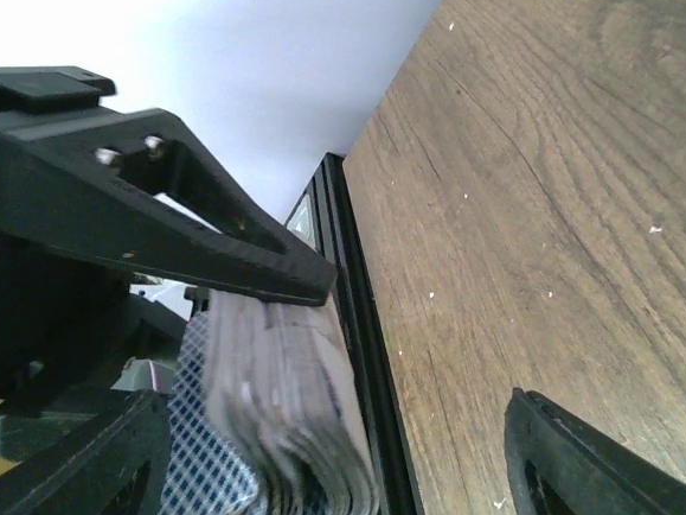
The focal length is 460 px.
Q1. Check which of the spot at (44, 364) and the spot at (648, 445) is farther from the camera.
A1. the spot at (648, 445)

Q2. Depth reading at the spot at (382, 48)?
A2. roughly 565 millimetres

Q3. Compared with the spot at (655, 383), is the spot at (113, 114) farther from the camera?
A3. no

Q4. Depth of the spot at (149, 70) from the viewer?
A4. roughly 547 millimetres

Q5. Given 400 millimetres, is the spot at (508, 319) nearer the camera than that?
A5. yes

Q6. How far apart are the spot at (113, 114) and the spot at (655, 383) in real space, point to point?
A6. roughly 233 millimetres

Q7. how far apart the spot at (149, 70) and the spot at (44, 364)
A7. roughly 509 millimetres

